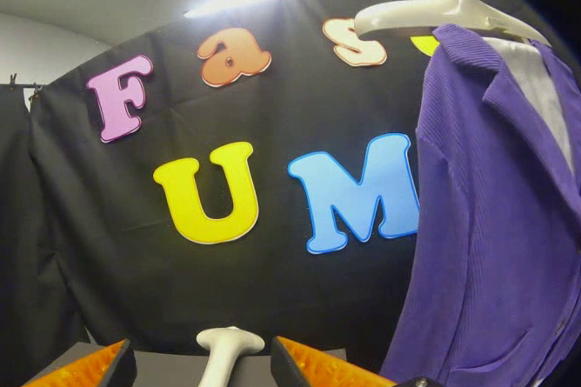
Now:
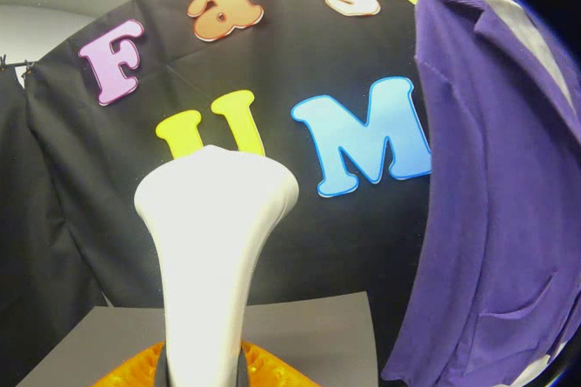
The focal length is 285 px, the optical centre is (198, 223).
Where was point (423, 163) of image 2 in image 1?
[412, 222]
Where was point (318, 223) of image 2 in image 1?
[305, 279]
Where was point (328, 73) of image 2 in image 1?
[328, 128]
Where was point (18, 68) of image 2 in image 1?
[26, 89]
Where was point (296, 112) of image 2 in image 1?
[292, 168]
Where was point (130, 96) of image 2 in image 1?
[132, 136]
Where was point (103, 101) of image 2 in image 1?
[105, 138]
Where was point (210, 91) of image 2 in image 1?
[211, 140]
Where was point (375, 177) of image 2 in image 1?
[364, 236]
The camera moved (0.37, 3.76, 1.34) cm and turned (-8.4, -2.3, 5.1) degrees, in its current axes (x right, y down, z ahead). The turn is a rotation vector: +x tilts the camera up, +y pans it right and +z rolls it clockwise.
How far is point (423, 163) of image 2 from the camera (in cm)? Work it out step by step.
In image 1: (412, 222)
Lens distortion: too large to triangulate
Depth by eye ≈ 56.0 cm
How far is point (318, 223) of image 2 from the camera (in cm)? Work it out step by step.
In image 1: (305, 279)
Lens distortion: too large to triangulate
Depth by eye ≈ 74.5 cm
